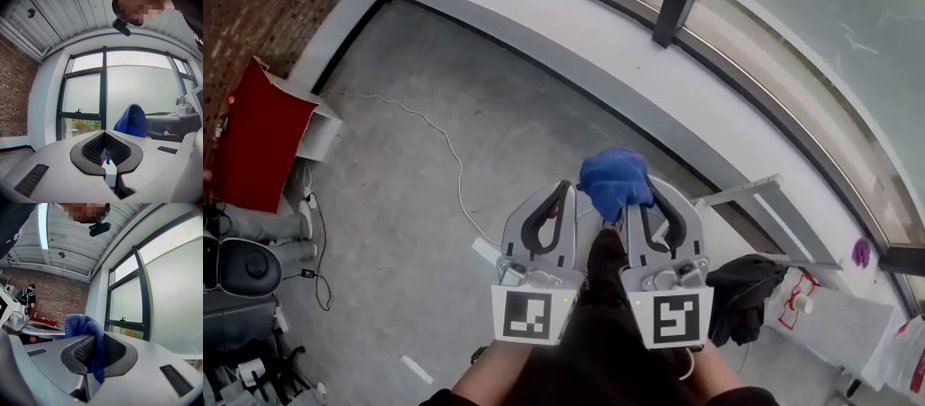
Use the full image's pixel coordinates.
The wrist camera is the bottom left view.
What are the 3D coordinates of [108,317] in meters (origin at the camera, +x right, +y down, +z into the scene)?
(0.166, 0.281, 1.300)

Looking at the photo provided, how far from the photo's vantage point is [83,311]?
2.142 meters

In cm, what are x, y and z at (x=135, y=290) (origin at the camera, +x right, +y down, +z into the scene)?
(53.2, -21.6, 85.6)

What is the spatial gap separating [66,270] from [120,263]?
67.26 inches

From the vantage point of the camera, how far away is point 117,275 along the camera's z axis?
1.320 metres

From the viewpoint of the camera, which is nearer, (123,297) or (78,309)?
(123,297)

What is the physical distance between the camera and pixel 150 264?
61.7cm

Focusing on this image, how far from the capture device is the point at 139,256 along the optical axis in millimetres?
740

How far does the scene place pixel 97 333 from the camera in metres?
0.094

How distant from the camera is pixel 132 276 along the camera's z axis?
0.872m

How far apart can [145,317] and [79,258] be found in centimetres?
221.0

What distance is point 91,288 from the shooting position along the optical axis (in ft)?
6.604

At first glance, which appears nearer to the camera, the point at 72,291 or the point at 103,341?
the point at 103,341

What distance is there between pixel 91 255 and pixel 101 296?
1.273 meters

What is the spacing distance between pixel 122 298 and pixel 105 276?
786 millimetres

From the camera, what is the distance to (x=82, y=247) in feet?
3.915

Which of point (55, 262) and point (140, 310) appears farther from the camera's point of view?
point (55, 262)
